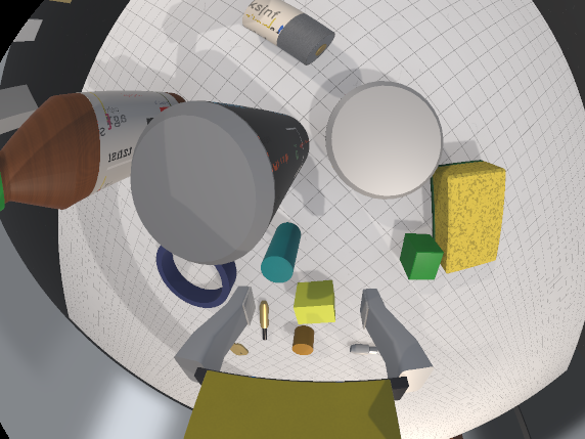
If the gripper moves 7 cm in the direction it points, is it still short of the cylinder at [281, 254], or not? Answer yes or no.
no
How far must I translate sideways so my jaws align with the plug at [264, 318] in centimeters? Roughly is fine.
6 cm to the left
In the camera on the hand, the can at [214, 177] is how much up or down from the gripper center line in centimeters? Roughly is fine.
9 cm up
how far do the fingers have to go forward to get to the block at [420, 256]
In centimeters, please. Roughly is fine.
5 cm
